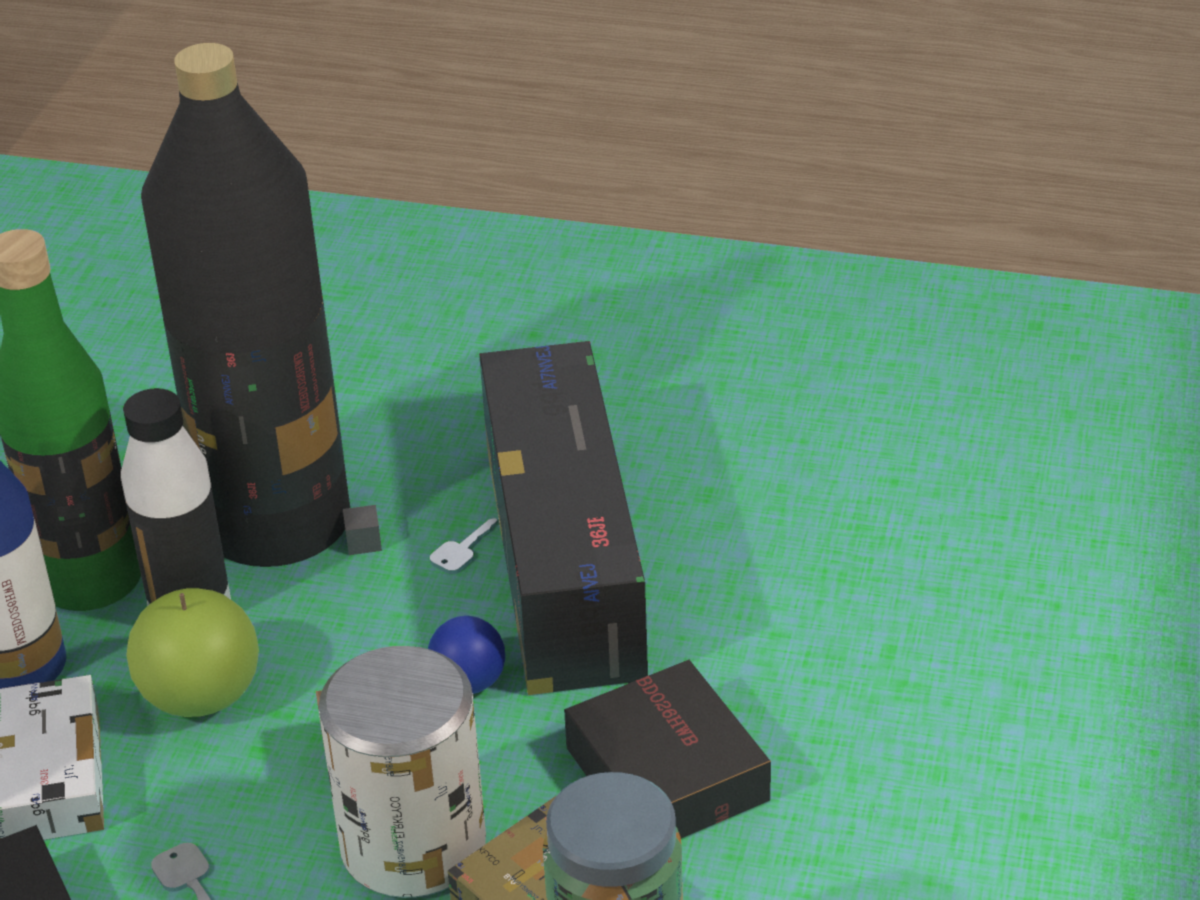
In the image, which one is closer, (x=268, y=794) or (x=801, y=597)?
(x=268, y=794)

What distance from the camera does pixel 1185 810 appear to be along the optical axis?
1.258 m

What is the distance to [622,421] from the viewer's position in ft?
4.975

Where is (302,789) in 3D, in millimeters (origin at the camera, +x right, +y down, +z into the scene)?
(-155, 177, 1291)

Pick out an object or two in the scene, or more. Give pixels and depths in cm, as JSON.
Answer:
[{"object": "ball", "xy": [471, 649], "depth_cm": 131.3}, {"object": "box", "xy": [563, 519], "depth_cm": 133.5}]

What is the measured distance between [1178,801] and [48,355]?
2.070 feet

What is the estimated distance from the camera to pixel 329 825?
4.169ft

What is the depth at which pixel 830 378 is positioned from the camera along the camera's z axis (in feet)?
5.059

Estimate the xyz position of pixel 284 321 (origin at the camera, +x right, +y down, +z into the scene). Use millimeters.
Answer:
(-169, -69, 1325)

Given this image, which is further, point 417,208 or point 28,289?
point 417,208

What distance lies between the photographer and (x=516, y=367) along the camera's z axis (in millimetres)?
1440

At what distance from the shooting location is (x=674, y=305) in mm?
1607

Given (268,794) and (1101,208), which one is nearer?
(268,794)

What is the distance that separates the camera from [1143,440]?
1.485 meters

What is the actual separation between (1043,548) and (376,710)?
43.5 centimetres

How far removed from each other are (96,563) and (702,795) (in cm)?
37.8

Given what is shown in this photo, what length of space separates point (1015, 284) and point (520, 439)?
1.311 ft

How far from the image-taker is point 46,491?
1.345 m
